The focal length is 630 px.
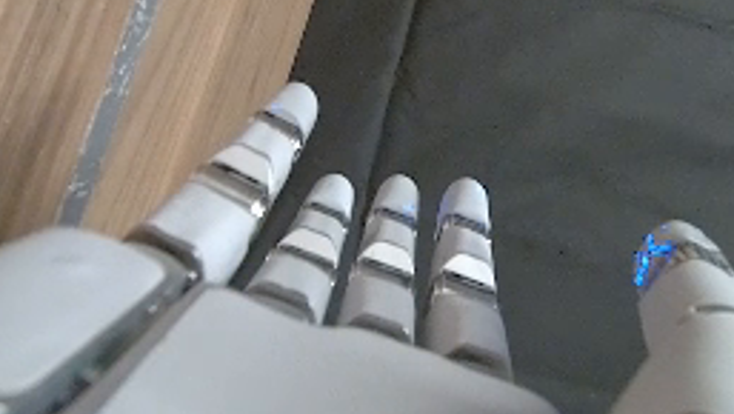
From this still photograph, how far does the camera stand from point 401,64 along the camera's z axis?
0.51m

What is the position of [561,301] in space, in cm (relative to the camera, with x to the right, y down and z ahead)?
(15.7, 6.9, 50.0)

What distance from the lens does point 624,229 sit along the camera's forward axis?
498 millimetres

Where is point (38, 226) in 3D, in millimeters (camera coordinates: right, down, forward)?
(-112, 6, 231)

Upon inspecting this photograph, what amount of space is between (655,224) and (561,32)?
0.16 m

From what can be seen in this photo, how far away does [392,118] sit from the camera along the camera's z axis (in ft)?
1.66

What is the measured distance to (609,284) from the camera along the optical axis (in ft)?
1.63

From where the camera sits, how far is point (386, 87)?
1.665 feet

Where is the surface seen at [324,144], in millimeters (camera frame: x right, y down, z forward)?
(-32, -47, 508)

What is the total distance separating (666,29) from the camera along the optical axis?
498 mm

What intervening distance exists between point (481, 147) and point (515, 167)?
0.103ft

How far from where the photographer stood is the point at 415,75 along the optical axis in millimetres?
507

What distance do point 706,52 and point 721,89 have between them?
0.03 meters

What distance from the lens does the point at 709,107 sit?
0.49 metres

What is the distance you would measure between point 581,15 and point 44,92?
16.48 inches

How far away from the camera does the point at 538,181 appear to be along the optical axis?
501 mm

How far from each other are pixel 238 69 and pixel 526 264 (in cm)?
26.3
